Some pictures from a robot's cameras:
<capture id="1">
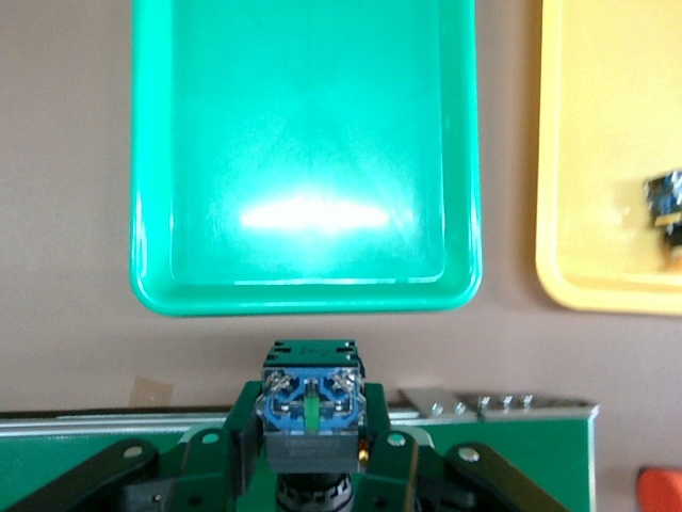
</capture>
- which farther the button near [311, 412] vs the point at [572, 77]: point at [572, 77]
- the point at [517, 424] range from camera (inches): 10
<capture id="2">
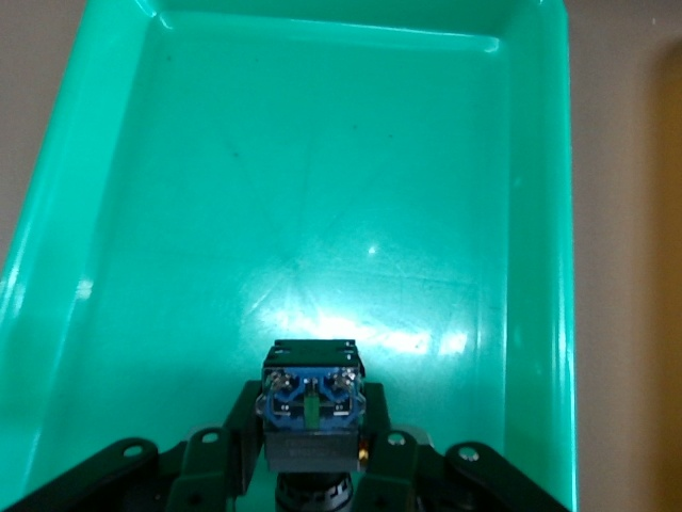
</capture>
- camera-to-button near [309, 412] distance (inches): 5
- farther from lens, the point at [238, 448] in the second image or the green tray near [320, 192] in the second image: green tray near [320, 192] in the second image
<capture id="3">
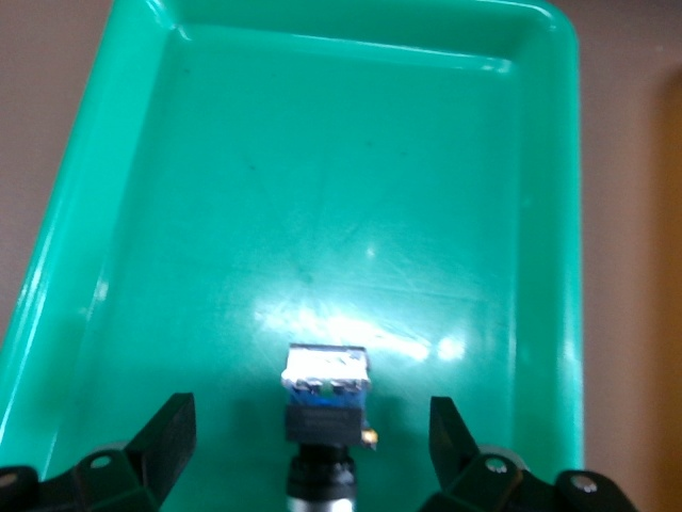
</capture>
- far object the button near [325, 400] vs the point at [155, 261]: point at [155, 261]
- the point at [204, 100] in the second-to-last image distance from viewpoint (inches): 9
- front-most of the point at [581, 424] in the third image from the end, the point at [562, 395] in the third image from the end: point at [581, 424] in the third image from the end
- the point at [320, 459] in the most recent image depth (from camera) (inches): 7
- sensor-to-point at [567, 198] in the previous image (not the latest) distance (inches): 7
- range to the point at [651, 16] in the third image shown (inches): 10
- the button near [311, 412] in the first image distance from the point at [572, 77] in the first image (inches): 14
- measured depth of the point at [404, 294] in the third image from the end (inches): 12
